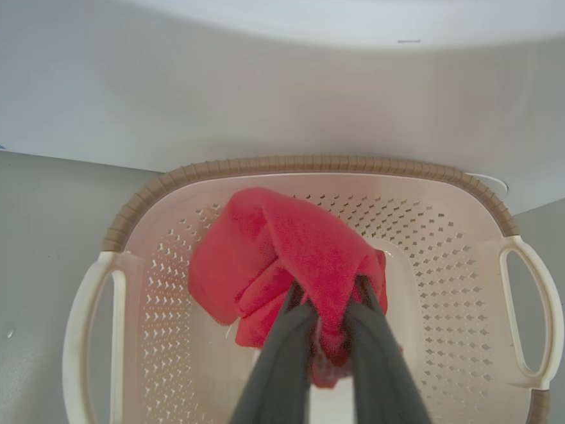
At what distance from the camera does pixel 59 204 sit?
34.0 cm

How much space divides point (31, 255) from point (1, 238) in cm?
3.2

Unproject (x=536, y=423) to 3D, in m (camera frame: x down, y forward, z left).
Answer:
(0.133, 0.167, -0.157)

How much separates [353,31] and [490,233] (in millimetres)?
174

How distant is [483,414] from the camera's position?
196 mm

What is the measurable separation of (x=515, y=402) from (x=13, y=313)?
1.385 ft

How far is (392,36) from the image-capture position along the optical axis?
139mm

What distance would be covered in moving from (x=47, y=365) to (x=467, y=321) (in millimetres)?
372

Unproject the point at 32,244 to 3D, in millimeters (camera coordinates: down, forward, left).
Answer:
(32, 329, 238)

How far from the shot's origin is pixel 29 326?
0.313m

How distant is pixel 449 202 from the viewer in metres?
0.236

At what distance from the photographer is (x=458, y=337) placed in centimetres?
23.2

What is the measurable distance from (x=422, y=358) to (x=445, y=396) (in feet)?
0.117

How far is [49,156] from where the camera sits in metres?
0.347

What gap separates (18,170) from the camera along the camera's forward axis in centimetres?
34.3

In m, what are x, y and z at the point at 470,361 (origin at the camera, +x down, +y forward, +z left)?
(0.115, 0.218, -0.143)

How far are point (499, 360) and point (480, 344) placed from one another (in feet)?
0.058

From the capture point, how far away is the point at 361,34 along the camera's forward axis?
14.2 cm
